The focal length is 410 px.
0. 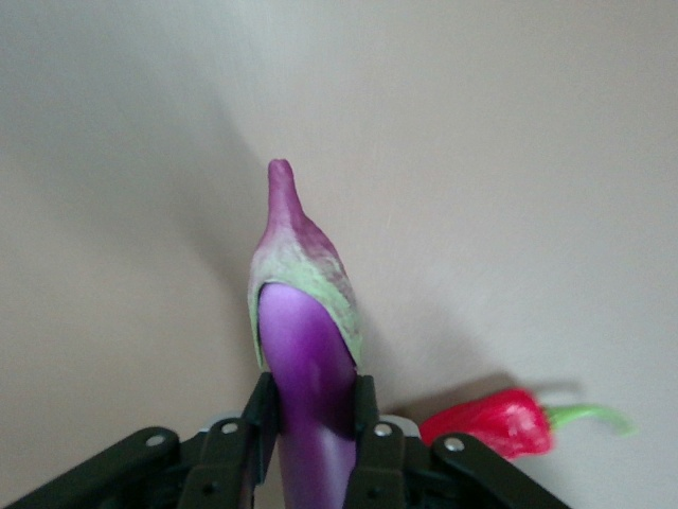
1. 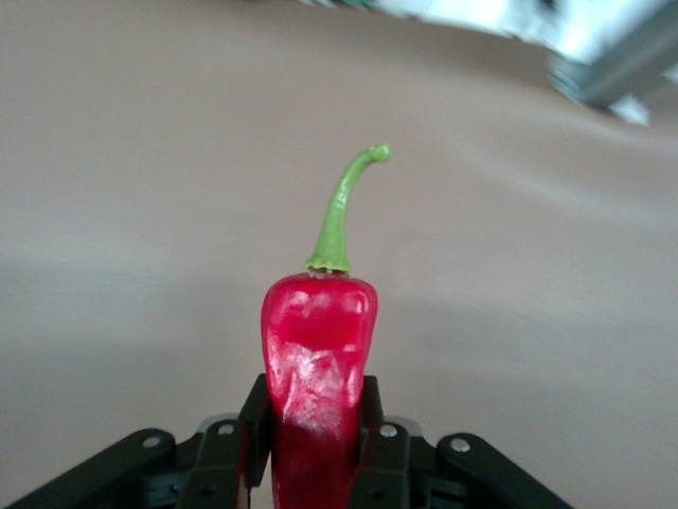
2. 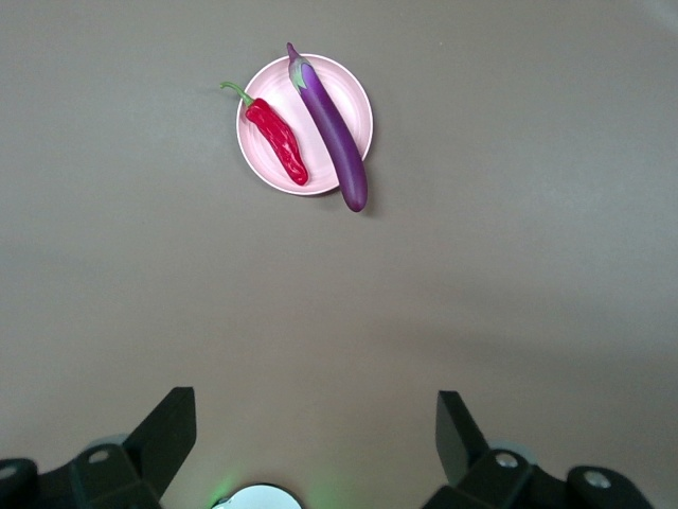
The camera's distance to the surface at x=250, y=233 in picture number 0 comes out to 250 millimetres.
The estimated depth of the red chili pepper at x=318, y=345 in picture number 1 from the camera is 124 millimetres.
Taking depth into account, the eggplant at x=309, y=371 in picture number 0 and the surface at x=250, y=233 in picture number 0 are 139 millimetres apart.
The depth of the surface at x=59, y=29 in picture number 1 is 293 millimetres.
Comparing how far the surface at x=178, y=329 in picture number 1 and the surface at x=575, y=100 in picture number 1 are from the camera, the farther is the surface at x=575, y=100 in picture number 1.
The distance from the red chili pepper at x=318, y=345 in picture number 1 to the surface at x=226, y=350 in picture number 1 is 174 millimetres.
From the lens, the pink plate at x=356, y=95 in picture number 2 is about 594 millimetres away.
